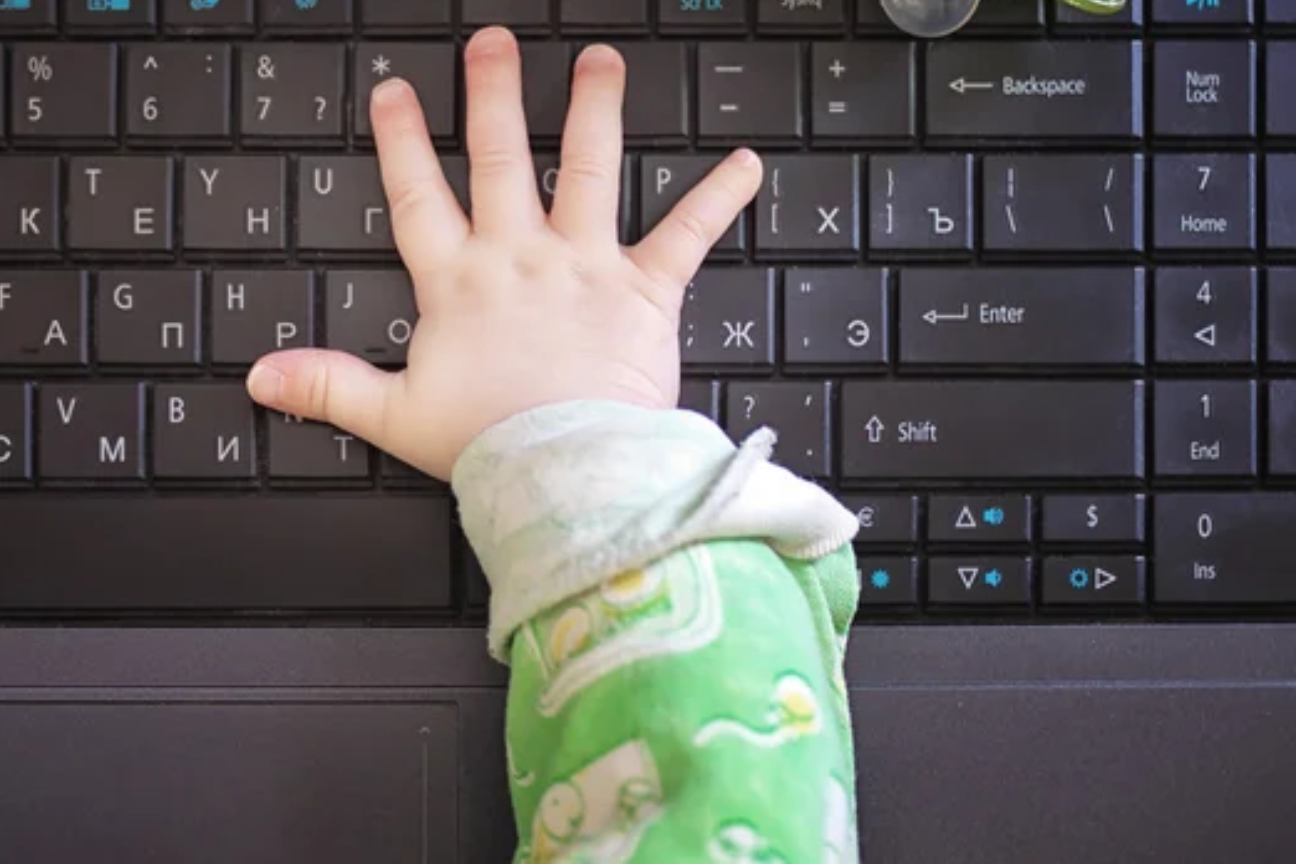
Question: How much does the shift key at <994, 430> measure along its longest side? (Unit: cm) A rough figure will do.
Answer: 5 centimetres

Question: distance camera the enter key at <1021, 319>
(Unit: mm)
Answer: 341 millimetres

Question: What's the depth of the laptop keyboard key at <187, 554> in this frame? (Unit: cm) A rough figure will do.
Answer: 34 centimetres

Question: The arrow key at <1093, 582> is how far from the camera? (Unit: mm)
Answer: 341 millimetres

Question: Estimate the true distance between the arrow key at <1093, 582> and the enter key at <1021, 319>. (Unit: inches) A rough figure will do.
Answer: 2 inches

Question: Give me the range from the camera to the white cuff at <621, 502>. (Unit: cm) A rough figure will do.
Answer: 31 centimetres

